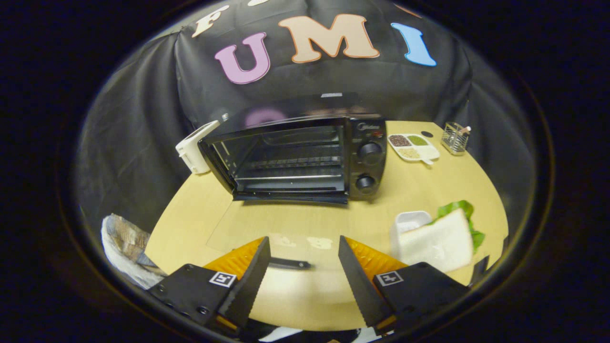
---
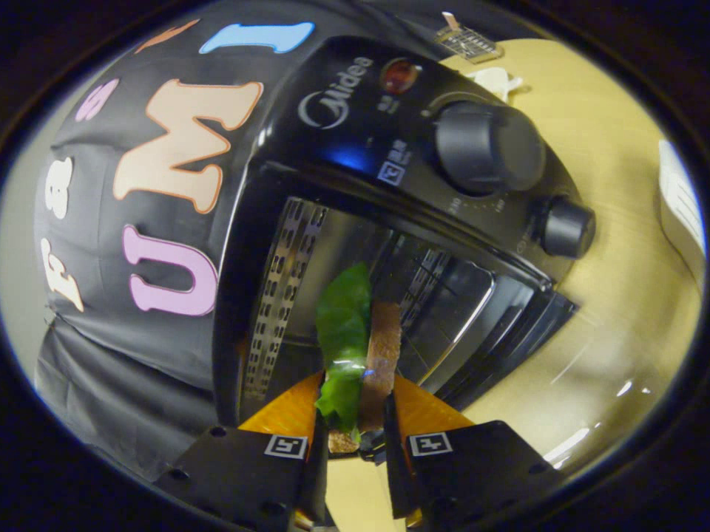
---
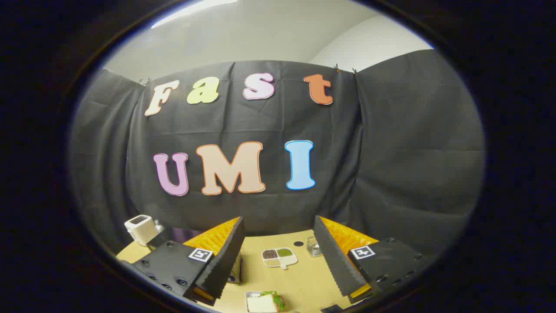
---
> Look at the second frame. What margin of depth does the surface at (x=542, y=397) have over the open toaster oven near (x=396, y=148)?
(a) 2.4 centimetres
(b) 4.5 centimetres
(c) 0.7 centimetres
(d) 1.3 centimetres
b
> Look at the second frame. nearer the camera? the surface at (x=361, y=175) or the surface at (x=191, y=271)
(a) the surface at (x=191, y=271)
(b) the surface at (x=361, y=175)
b
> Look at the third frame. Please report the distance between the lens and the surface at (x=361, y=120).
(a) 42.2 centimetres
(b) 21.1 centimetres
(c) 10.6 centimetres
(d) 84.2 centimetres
d
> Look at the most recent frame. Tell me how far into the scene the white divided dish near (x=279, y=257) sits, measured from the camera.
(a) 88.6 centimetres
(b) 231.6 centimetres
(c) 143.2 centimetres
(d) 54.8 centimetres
d
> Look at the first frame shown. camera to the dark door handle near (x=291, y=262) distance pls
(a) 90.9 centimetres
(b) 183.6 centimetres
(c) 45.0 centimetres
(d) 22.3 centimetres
d
